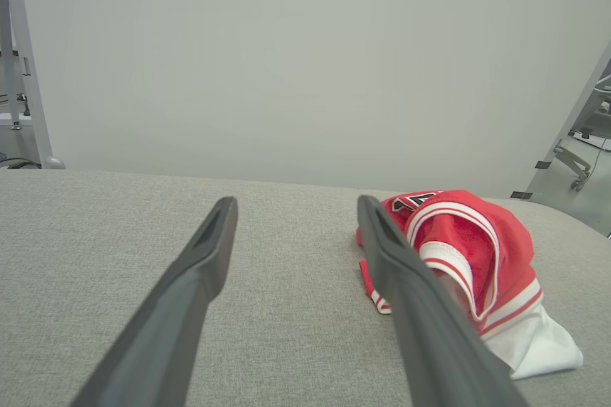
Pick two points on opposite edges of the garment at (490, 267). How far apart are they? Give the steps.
True size ~ 19.0 cm
Opposite edges: (433, 191), (567, 369)
Size in pixels = sqrt((567 - 433)**2 + (369 - 191)**2) = 223 px
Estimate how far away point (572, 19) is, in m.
0.60
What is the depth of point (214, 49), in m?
0.59
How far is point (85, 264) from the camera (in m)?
0.27
